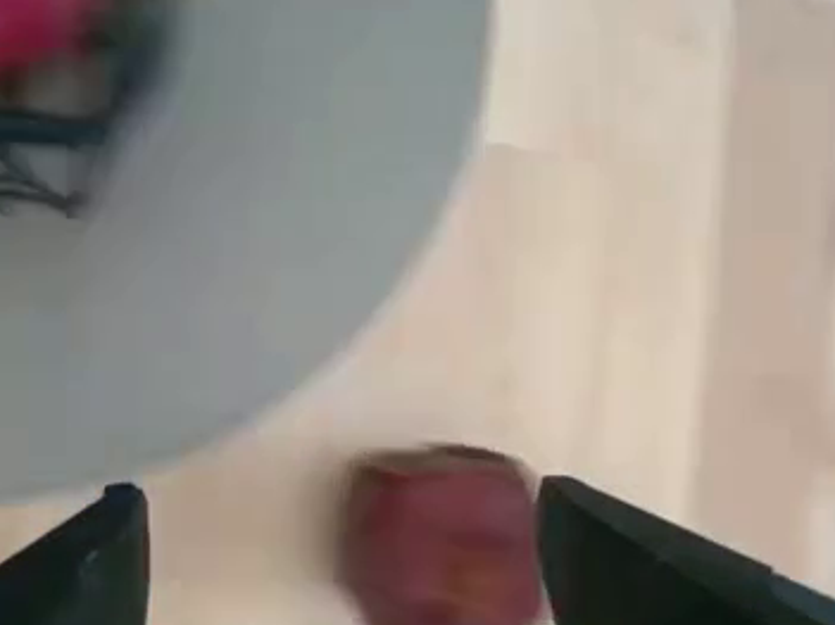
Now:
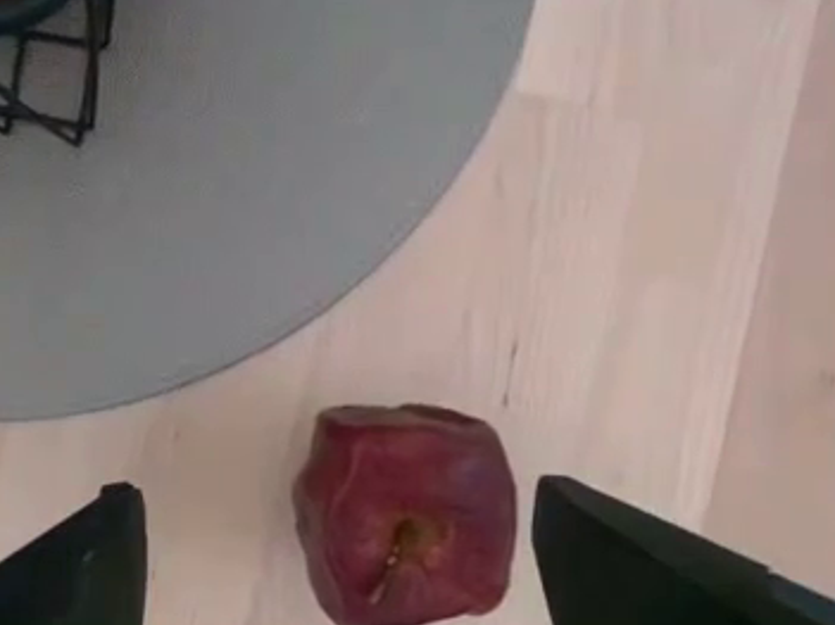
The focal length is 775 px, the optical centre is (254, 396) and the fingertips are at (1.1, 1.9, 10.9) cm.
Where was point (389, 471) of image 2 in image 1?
[438, 512]
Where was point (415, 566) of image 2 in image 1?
[462, 596]
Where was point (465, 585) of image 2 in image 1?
[504, 610]
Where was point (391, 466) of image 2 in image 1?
[439, 508]
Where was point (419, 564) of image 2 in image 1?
[465, 594]
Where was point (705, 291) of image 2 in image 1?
[667, 311]
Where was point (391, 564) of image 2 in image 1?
[445, 598]
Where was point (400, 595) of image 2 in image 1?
[451, 624]
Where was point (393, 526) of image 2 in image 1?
[445, 563]
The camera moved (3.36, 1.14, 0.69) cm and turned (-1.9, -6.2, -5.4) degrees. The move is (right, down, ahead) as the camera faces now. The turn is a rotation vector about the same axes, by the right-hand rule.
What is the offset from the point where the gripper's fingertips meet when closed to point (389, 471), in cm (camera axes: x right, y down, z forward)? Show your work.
Match in image 1: (438, 512)
Lens distortion: small
Corrected for the turn = (438, 512) rotated by (1.9, 6.2, 5.4) degrees = (517, 510)
Disparity in x = 517 − 389 = 128 px
Pixels from centre = 517 − 254 = 263 px
Depth = (focal length × move right − pixels from centre × move ahead) ÷ disparity = (775 × 3.36 − 263 × 0.69) ÷ 128 = (2604 − 181.47) ÷ 128 = 2422.53 ÷ 128 = 18.9 cm
Right of the camera = (x − centre x) × depth ÷ focal length = (389 − 254) × 18.9 ÷ 775 = 3.3 cm
Down from the camera = (y − centre y) × depth ÷ focal length = (471 − 396) × 18.9 ÷ 775 = 1.8 cm
Offset = (right, down, depth) − fingertips = (3.3, 1.8, 18.9) − (1.1, 1.9, 10.9) = (2.2, -0.1, 8.0) cm
Between the fingers? no
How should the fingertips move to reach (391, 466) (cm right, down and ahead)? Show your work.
Match in image 1: (439, 508)
Lens distortion: small
Corrected for the turn = (439, 508) rotated by (1.9, 6.2, 5.4) degrees = (518, 506)
Disparity in x = 518 − 391 = 127 px
Pixels from centre = 518 − 254 = 264 px
Depth = (focal length × move right − pixels from centre × move ahead) ÷ disparity = (775 × 3.36 − 264 × 0.69) ÷ 127 = (2604 − 182.16) ÷ 127 = 2421.84 ÷ 127 = 19.1 cm
Right of the camera = (x − centre x) × depth ÷ focal length = (391 − 254) × 19.1 ÷ 775 = 3.4 cm
Down from the camera = (y − centre y) × depth ÷ focal length = (466 − 396) × 19.1 ÷ 775 = 1.7 cm
Offset = (right, down, depth) − fingertips = (3.4, 1.7, 19.1) − (1.1, 1.9, 10.9) = (2.3, -0.2, 8.2) cm
Between the fingers? no
